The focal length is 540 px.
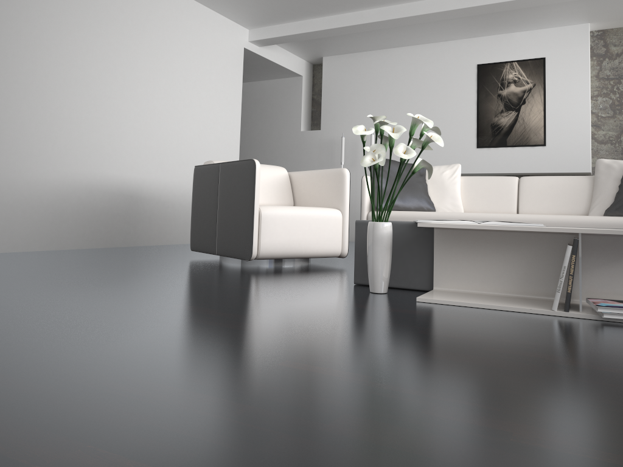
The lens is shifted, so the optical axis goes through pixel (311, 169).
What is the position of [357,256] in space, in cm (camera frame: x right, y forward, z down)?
(22, 262, 43)

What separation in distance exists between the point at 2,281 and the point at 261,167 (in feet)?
6.50

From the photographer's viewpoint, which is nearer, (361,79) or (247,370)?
(247,370)

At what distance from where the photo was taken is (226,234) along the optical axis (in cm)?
341

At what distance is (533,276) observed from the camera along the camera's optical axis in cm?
222

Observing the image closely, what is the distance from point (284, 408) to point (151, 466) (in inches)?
10.9

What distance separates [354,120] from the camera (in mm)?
7069

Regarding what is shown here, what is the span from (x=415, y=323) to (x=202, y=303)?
0.77 meters

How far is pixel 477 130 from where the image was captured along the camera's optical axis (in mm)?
6288

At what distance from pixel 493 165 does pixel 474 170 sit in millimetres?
226

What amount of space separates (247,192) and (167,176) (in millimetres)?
2159

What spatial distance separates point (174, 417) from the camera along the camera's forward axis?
0.87 meters

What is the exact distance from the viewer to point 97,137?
14.6 feet

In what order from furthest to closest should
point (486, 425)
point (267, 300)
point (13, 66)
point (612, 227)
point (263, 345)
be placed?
point (13, 66) > point (612, 227) > point (267, 300) > point (263, 345) > point (486, 425)

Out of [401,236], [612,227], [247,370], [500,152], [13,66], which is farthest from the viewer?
[500,152]

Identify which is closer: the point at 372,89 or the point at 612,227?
the point at 612,227

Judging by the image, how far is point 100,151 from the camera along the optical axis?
448cm

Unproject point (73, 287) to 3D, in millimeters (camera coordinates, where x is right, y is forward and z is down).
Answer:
(-988, 2227, 494)

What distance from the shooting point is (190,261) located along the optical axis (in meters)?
3.52

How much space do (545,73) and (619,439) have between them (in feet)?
18.9

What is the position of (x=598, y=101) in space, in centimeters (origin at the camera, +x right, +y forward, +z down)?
(320, 596, -76)

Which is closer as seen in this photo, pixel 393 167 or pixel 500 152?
pixel 393 167

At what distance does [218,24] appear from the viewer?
5868 millimetres
